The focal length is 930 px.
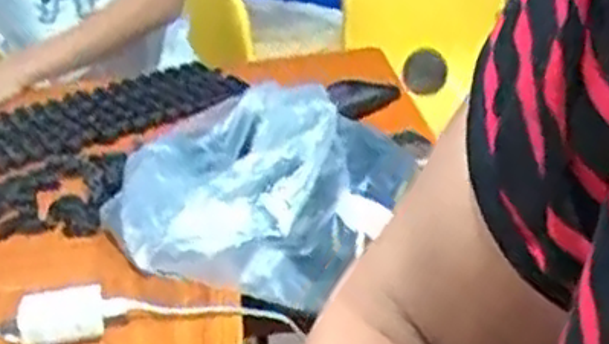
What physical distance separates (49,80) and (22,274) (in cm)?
52.1

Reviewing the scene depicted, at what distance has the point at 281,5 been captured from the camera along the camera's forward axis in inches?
103.25

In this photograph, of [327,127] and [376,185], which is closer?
[327,127]

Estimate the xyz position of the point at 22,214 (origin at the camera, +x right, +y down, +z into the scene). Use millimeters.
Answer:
(-249, 38, 830)

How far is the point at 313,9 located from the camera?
270.6 centimetres

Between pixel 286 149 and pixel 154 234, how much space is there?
0.351 ft

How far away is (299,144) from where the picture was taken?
2.126 feet

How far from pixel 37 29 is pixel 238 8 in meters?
0.501

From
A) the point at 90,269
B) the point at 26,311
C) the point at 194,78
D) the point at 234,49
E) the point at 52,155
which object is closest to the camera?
the point at 26,311

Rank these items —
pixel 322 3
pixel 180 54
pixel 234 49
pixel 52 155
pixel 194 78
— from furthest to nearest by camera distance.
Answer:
pixel 322 3 → pixel 234 49 → pixel 180 54 → pixel 194 78 → pixel 52 155

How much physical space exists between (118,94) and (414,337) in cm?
82.7

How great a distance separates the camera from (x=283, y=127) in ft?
2.263

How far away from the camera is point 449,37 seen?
1.912 m

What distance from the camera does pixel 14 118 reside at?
3.536 ft

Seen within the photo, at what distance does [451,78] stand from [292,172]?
50.77 inches

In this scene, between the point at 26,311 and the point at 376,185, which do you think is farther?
the point at 376,185

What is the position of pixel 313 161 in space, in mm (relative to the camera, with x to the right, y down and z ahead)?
(6, -7, 648)

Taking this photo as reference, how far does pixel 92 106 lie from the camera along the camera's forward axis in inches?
42.25

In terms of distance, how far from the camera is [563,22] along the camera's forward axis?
0.254m

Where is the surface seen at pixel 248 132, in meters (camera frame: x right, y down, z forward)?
(-0.050, -0.035, 0.822)

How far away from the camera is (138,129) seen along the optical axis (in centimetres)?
99.8

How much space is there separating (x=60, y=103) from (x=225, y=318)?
1.812ft

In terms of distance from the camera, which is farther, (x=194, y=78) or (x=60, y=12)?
(x=60, y=12)
